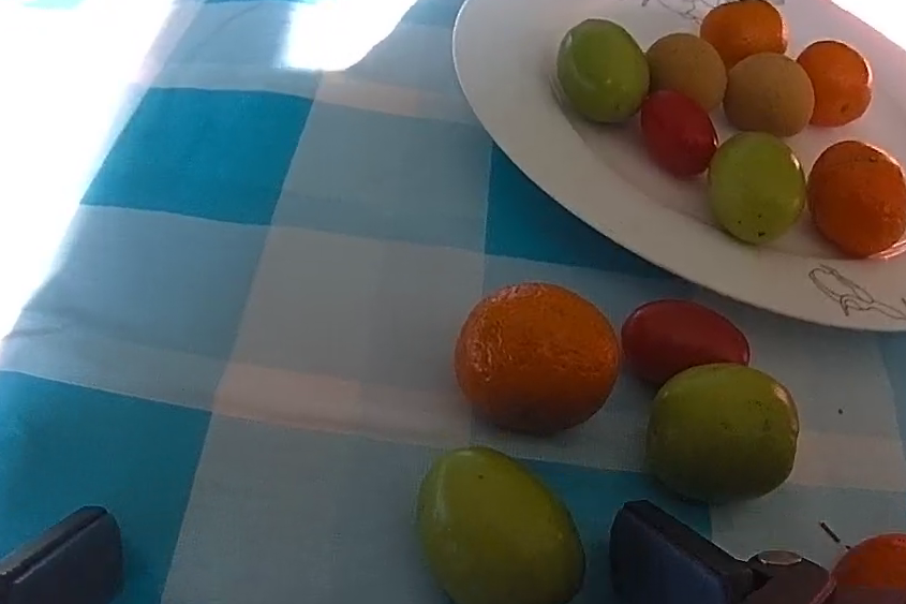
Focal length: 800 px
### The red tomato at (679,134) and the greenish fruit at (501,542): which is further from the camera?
The red tomato.

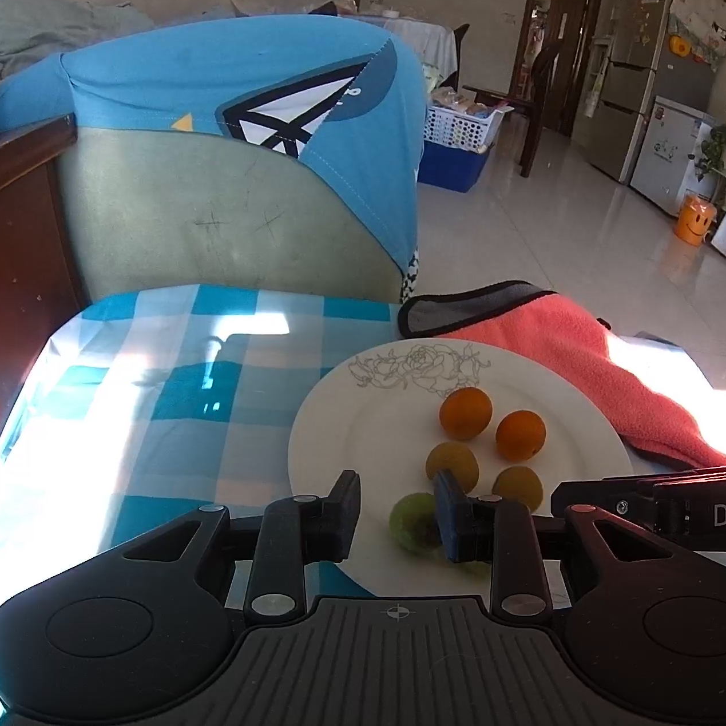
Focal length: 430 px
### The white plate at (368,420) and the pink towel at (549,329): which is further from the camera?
The pink towel.

